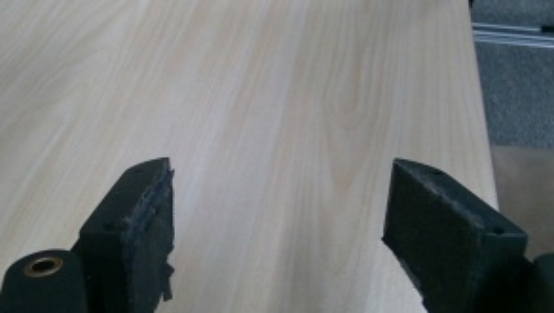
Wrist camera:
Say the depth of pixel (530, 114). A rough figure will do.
Approx. 112 centimeters
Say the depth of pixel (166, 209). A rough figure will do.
Approx. 9 centimeters
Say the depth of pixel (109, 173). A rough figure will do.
Approx. 21 centimeters
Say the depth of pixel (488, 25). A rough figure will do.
Approx. 135 centimeters
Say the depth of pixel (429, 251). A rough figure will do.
Approx. 9 centimeters
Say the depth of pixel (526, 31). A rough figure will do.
Approx. 132 centimeters
